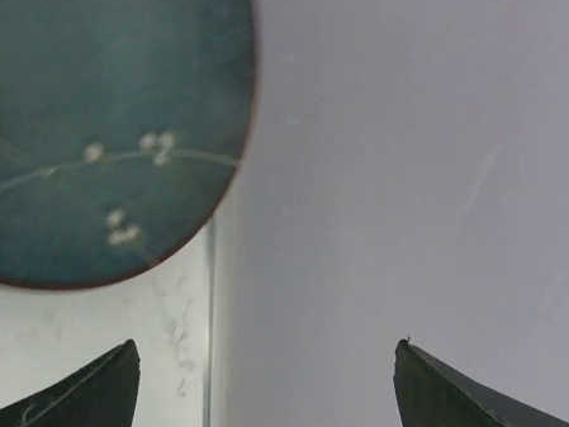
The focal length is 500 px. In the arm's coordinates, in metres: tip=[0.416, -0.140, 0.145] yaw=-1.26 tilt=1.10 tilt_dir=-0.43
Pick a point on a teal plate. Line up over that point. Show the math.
Teal plate: at (58, 124)
Going straight down, the gripper lands at: (49, 310)
Error right in the image ≈ 0.002 m
Error up in the image ≈ 0.079 m
Image right, in the arm's axes = (cos(yaw), sin(yaw)) = (cos(-1.26), sin(-1.26)) = (0.306, -0.952)
Image up, in the arm's axes = (-sin(yaw), cos(yaw)) = (0.952, 0.306)
Move = error right × image right + error up × image up = 0.002 × (0.306, -0.952) + 0.079 × (0.952, 0.306) = (0.076, 0.022) m
Goal = tip + move = (0.416, -0.140) + (0.076, 0.022) = (0.492, -0.118) m
Length of the move = √(0.076² + 0.022²) = 0.079 m
Lined up before moving (within 0.02 m)? 0.079 ≥ 0.02, so no
